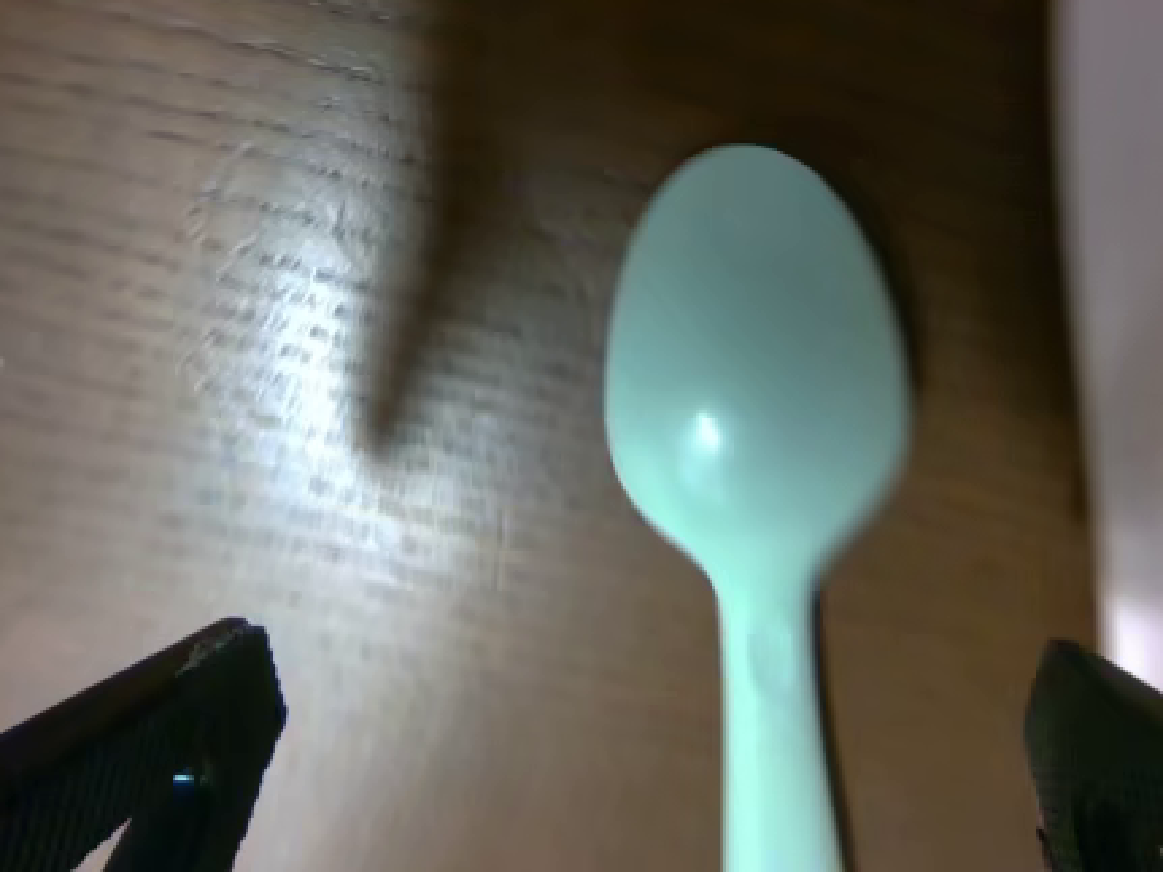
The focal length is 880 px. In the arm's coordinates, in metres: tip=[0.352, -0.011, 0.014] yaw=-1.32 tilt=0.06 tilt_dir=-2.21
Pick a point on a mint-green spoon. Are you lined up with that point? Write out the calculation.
Mint-green spoon: pixel (759, 390)
Spot straight below the gripper: (631, 551)
Gap right in the picture ≈ 0.014 m
Gap up in the picture ≈ 0.027 m
Picture right, in the arm's axes = (cos(yaw), sin(yaw)) = (cos(-1.32), sin(-1.32)) = (0.248, -0.969)
Picture up, in the arm's axes = (-sin(yaw), cos(yaw)) = (0.969, 0.248)
Move = gap right × picture right + gap up × picture up = 0.014 × (0.248, -0.969) + 0.027 × (0.969, 0.248) = (0.030, -0.007) m
New position = tip + move = (0.352, -0.011) + (0.030, -0.007) = (0.382, -0.018) m
Distance to move = √(0.030² + (-0.007)²) = 0.031 m
Lined up (within 0.02 m)? 0.031 ≥ 0.02, so no
